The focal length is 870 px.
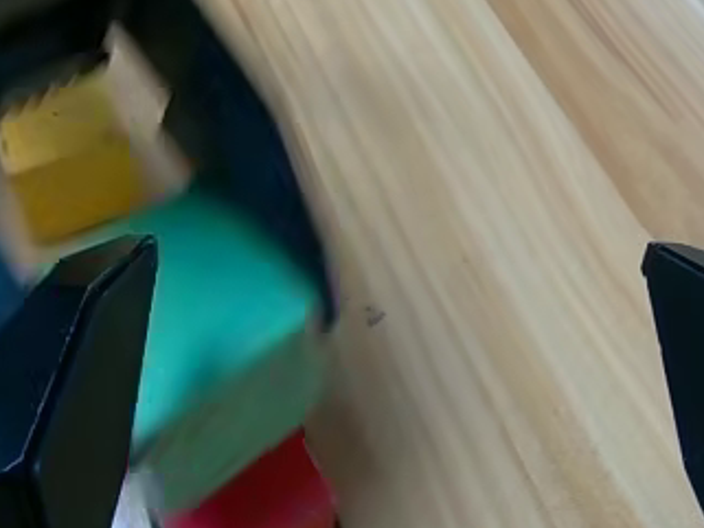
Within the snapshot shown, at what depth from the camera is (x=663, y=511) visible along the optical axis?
248mm

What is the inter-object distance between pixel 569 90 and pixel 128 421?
0.864ft

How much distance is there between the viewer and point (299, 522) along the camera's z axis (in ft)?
0.711

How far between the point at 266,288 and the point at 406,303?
11.9cm

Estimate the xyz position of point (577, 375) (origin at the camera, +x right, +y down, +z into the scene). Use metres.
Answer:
(0.070, 0.034, 0.271)

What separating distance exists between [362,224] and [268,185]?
12.8 centimetres

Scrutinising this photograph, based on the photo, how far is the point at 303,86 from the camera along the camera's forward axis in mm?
332

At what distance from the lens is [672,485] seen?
0.828 feet

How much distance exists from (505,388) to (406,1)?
0.577 ft

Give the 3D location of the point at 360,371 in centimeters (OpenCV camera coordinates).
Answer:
(0.3, 3.3, 27.1)

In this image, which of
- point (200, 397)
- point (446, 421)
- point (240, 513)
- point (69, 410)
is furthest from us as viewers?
point (446, 421)

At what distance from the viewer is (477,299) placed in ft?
0.936

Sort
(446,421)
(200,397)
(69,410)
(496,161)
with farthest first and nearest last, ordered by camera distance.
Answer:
(496,161)
(446,421)
(200,397)
(69,410)

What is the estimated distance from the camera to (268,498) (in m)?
0.216

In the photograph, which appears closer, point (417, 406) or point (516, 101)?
point (417, 406)

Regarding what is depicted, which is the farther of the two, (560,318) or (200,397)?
(560,318)

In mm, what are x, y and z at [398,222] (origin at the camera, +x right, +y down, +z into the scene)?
(16, -15, 301)

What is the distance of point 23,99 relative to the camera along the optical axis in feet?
0.600

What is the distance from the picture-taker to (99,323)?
0.102 meters

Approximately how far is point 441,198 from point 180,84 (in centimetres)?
14.8

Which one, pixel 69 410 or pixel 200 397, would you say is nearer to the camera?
pixel 69 410

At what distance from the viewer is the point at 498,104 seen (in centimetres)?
33.1

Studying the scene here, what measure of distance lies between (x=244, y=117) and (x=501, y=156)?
0.540ft
